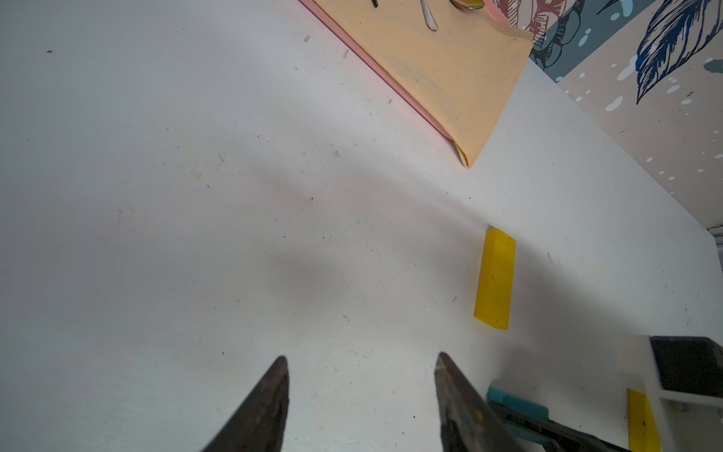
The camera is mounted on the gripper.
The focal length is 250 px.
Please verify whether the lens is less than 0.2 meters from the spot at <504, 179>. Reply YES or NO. NO
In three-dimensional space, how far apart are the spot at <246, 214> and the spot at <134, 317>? It comes to 84 millimeters.
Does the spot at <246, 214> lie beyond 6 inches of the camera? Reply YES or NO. YES
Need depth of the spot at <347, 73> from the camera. Around 256 millimeters.
